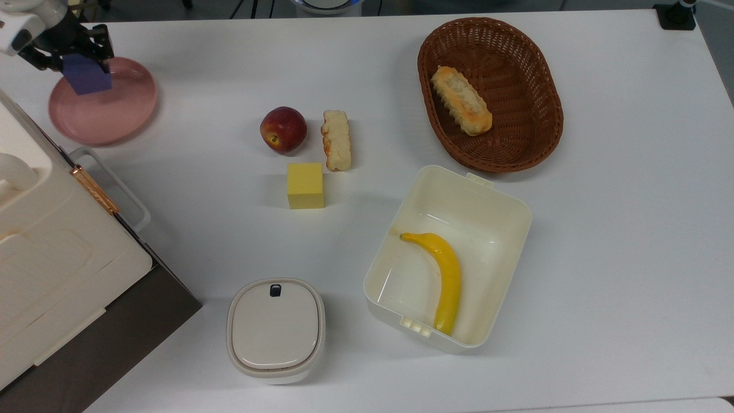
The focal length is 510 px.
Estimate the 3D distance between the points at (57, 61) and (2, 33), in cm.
14.9
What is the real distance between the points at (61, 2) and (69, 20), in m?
0.042
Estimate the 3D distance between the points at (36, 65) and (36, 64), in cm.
0.1
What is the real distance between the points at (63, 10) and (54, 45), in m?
0.064
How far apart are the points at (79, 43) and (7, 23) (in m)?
0.135
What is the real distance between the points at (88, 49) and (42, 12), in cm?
14.7
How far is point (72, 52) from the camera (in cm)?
84.4
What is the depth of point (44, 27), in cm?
73.2
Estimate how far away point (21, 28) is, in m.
0.704
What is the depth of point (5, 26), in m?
0.697
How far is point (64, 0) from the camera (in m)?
0.741
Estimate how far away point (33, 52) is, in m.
0.831
